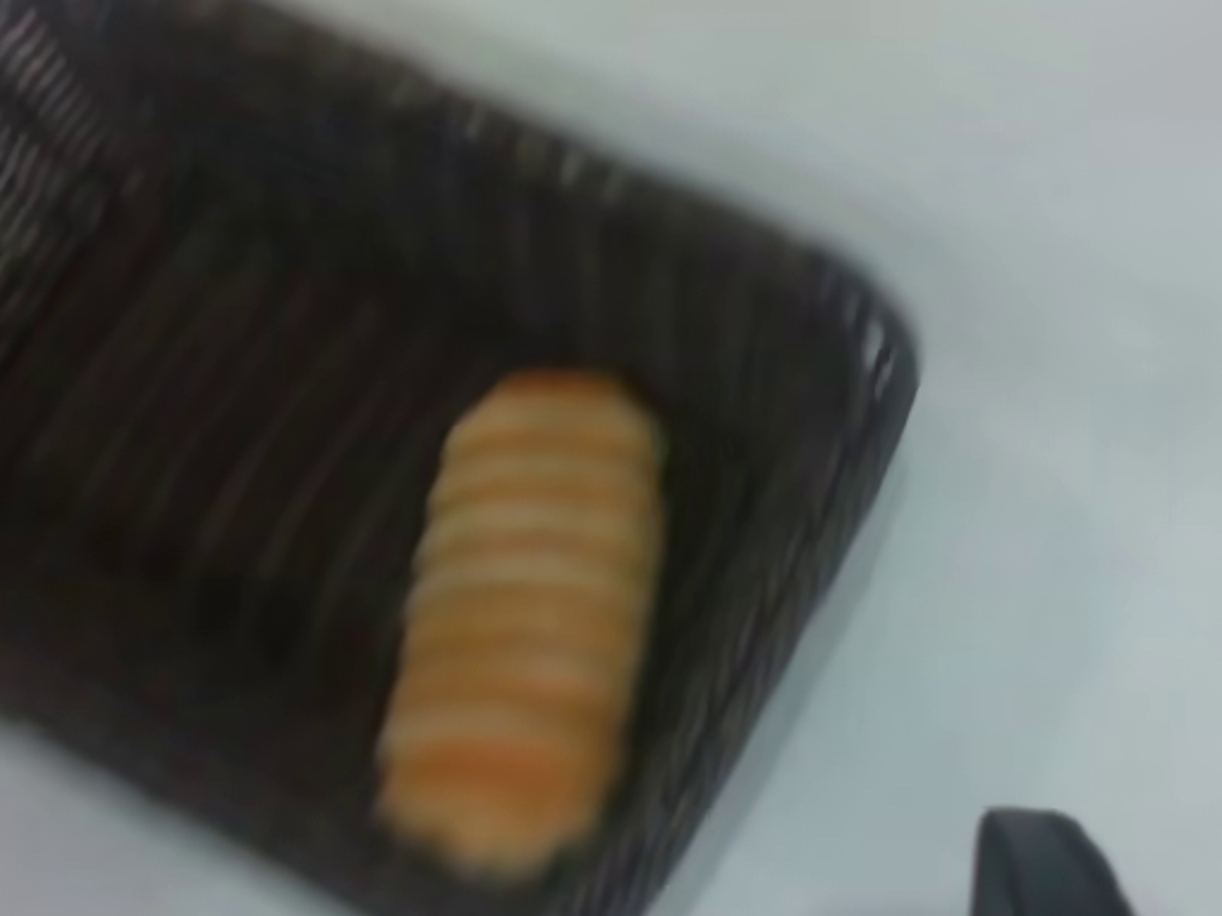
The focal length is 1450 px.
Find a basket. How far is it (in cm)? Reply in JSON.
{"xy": [178, 350], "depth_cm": 46.1}
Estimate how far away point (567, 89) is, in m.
0.484
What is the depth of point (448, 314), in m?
0.455
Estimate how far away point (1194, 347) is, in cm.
43.9
